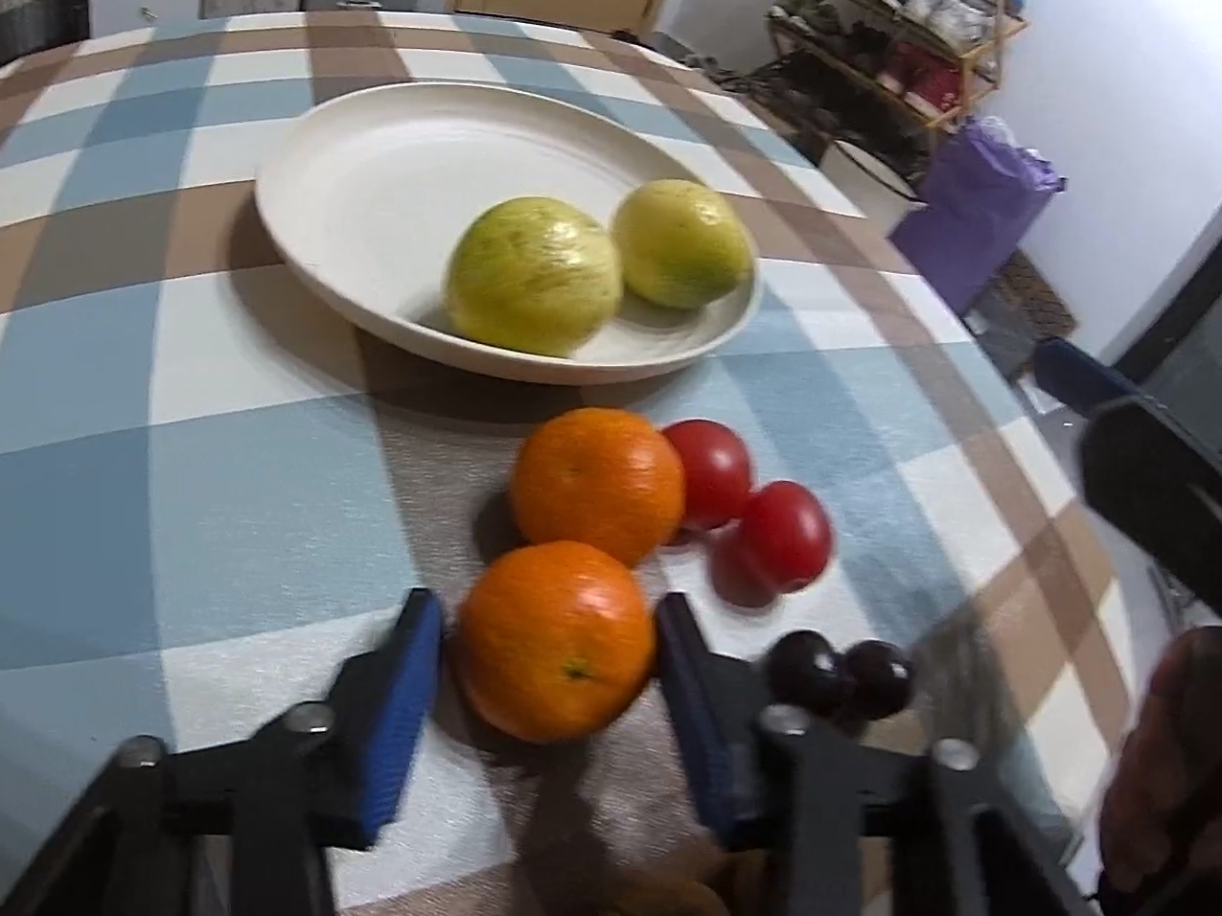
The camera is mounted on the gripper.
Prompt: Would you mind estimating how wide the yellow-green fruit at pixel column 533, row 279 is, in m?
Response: 0.05

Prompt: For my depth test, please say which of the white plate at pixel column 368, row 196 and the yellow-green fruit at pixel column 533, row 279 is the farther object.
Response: white plate

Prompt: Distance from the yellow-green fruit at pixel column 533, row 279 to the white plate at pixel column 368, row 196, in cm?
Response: 11

